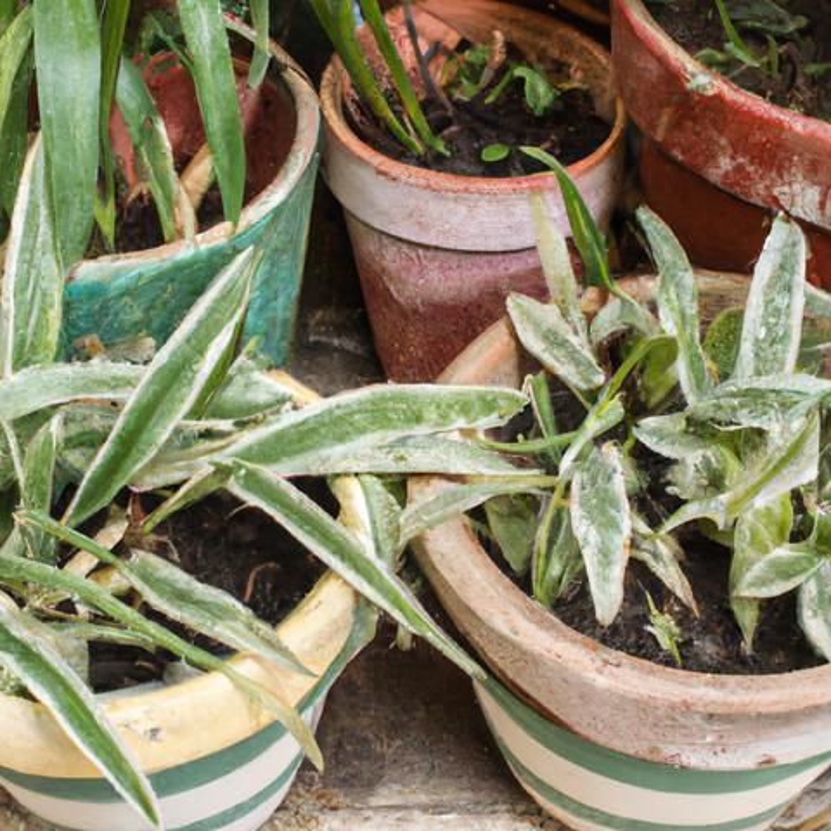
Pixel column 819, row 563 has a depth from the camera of 24.1 inches.
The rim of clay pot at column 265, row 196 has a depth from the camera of 28.6 inches.
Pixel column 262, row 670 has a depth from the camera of 23.2 inches.
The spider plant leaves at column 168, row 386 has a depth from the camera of 23.7 inches.
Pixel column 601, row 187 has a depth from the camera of 31.5 inches.
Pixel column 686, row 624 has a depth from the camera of 25.8 inches.
